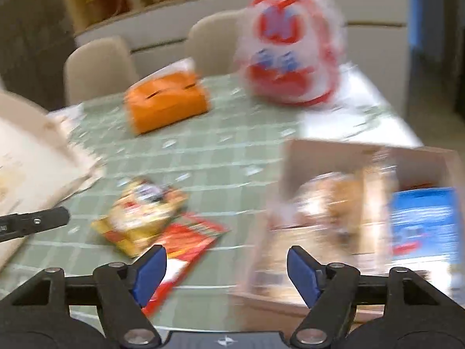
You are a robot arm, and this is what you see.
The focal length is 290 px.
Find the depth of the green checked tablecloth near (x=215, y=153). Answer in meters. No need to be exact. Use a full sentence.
The green checked tablecloth near (x=215, y=153) has a depth from the camera of 0.44 m.
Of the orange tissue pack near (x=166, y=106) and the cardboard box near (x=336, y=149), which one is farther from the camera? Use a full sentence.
Comparing the cardboard box near (x=336, y=149) with the orange tissue pack near (x=166, y=106), the object at greater depth is the orange tissue pack.
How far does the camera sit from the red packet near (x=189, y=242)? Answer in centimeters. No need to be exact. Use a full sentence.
In this image, the depth of the red packet near (x=189, y=242) is roughly 31 cm.
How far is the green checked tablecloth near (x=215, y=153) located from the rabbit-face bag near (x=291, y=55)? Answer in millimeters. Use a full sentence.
The green checked tablecloth near (x=215, y=153) and the rabbit-face bag near (x=291, y=55) are 210 mm apart.
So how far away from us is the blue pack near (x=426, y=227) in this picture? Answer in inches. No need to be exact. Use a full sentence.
The blue pack near (x=426, y=227) lies at roughly 9 in from the camera.
